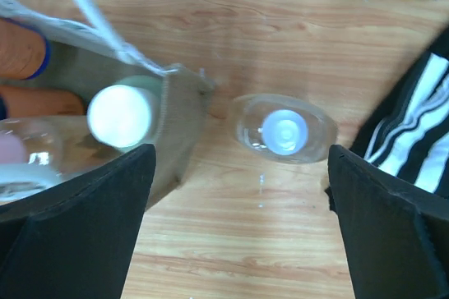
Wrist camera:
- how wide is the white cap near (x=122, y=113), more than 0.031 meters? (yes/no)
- Yes
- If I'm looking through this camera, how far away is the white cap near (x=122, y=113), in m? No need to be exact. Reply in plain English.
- Along the camera's viewing axis, the white cap near (x=122, y=113) is 0.24 meters out.
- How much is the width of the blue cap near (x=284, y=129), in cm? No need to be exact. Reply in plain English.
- A grasp on the blue cap near (x=284, y=129) requires a jaw opening of about 3 centimeters.
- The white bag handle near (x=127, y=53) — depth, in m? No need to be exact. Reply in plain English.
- From the lens, the white bag handle near (x=127, y=53) is about 0.25 meters away.
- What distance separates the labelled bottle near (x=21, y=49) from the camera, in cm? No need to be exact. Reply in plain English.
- The labelled bottle near (x=21, y=49) appears at a camera distance of 28 centimeters.
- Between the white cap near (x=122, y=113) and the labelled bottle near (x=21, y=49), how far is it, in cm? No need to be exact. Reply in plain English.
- Taking depth into account, the labelled bottle near (x=21, y=49) and the white cap near (x=122, y=113) are 13 centimeters apart.
